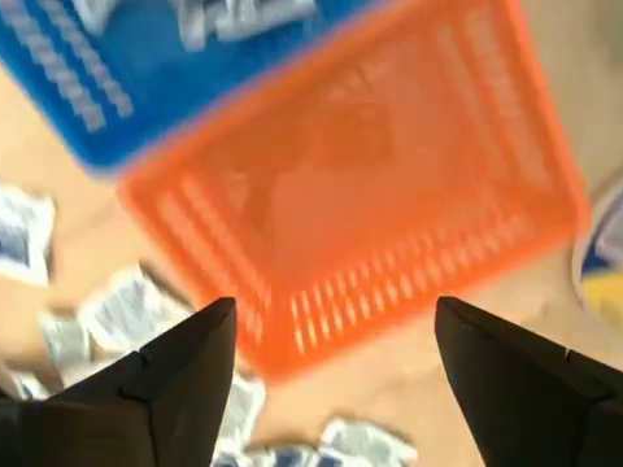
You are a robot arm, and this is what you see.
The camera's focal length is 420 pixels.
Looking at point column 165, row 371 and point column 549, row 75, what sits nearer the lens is point column 165, row 371.
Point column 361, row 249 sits 22.0 centimeters from the camera.
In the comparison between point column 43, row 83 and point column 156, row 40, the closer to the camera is point column 43, row 83.
